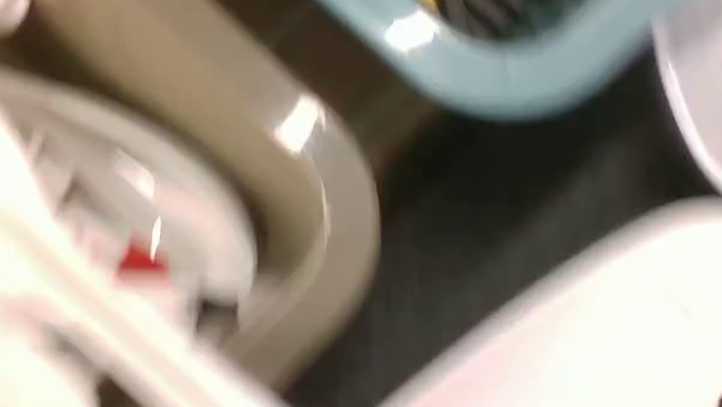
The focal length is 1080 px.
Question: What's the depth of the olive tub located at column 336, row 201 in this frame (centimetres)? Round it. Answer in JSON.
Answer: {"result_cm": 24}

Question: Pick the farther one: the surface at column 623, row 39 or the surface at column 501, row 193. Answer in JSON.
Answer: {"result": "surface at column 501, row 193"}

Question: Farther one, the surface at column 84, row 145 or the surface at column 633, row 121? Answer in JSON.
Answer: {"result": "surface at column 633, row 121"}

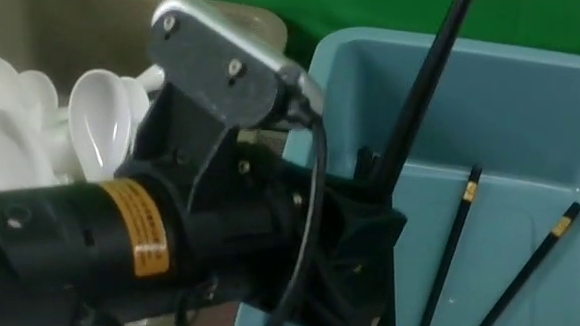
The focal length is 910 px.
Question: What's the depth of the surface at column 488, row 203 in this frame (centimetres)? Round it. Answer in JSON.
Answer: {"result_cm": 64}

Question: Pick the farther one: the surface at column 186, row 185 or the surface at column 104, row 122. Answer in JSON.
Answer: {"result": "surface at column 104, row 122"}

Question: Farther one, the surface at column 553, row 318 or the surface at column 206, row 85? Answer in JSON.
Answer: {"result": "surface at column 553, row 318"}

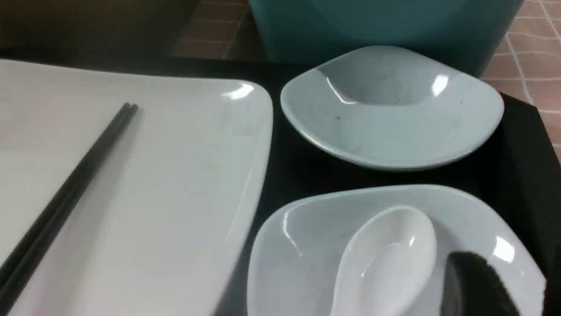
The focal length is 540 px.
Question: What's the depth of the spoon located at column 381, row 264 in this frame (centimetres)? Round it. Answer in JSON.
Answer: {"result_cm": 28}

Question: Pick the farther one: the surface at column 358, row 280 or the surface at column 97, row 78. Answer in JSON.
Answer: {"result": "surface at column 97, row 78"}

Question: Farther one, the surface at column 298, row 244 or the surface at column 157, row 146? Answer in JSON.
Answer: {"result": "surface at column 157, row 146"}

